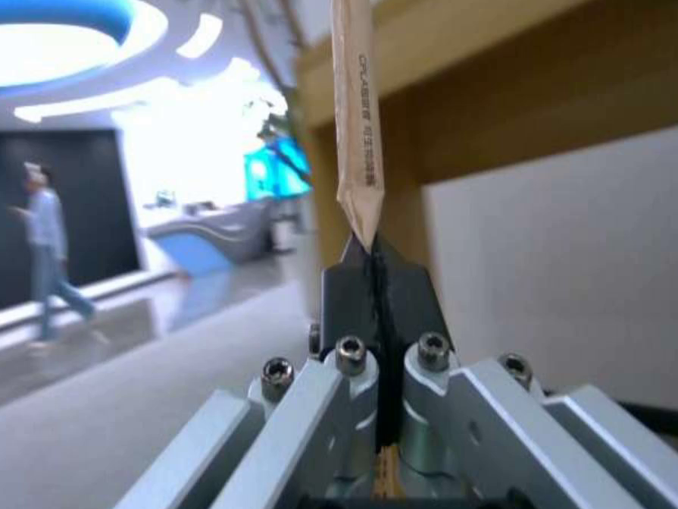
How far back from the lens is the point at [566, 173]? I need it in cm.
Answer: 88.7 cm
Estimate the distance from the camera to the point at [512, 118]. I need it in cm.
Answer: 76.5 cm
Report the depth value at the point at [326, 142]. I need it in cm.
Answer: 67.9 cm
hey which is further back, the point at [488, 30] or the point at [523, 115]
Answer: the point at [523, 115]
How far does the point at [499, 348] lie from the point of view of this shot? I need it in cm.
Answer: 105.4 cm
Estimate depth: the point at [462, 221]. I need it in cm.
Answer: 107.6 cm
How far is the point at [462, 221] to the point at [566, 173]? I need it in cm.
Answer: 27.6 cm
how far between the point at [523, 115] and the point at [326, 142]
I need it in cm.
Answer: 40.8 cm
